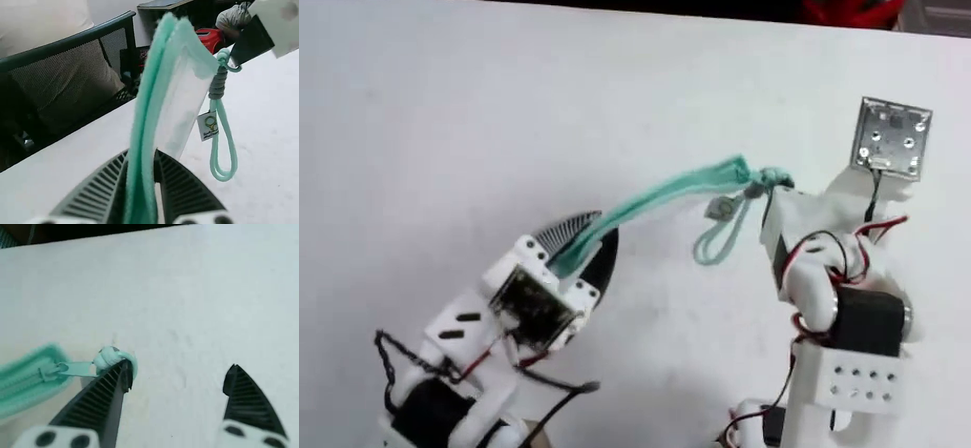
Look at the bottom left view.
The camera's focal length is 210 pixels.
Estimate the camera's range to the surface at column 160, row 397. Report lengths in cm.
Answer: around 31 centimeters
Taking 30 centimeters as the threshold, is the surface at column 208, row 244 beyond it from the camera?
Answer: yes
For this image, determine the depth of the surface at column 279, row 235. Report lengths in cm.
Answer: around 41 centimeters
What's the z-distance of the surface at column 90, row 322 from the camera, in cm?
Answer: around 37 centimeters
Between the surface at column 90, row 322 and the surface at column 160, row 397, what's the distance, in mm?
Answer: around 175 millimeters
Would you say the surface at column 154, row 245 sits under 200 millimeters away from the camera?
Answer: no
